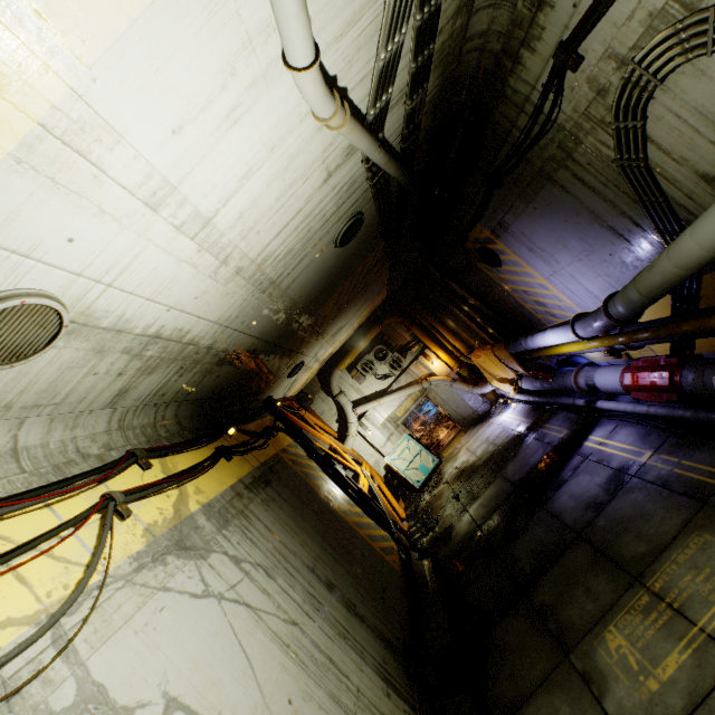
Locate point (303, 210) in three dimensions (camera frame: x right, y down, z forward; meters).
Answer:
(-0.78, -2.12, 5.16)

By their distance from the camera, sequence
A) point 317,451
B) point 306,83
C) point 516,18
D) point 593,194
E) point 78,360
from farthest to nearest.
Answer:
point 317,451, point 593,194, point 516,18, point 78,360, point 306,83

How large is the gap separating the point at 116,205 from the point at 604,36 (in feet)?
19.0

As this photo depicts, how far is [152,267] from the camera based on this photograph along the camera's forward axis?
363 centimetres

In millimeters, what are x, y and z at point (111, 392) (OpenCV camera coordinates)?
(-3233, 462, 4691)

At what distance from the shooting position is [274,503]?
717 cm

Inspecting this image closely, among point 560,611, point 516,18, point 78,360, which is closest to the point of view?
point 78,360

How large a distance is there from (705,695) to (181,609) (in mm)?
5564

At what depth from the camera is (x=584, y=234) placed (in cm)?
711

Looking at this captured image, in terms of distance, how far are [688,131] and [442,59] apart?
333cm

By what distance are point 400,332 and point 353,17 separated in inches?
575

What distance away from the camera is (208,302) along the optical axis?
4.95 m

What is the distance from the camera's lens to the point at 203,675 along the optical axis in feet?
11.3

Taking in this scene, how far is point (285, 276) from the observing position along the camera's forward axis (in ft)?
20.8

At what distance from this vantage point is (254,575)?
506 cm

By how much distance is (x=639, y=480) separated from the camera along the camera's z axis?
6.50 metres

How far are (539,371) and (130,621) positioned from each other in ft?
37.9

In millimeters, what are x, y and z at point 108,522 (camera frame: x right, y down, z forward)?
(-2663, 1765, 3830)

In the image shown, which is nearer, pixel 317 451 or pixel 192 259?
pixel 192 259

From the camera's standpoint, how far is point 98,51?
205cm

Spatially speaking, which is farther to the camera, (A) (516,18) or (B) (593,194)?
(B) (593,194)

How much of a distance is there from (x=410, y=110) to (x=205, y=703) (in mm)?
7376

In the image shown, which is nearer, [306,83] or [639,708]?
[306,83]
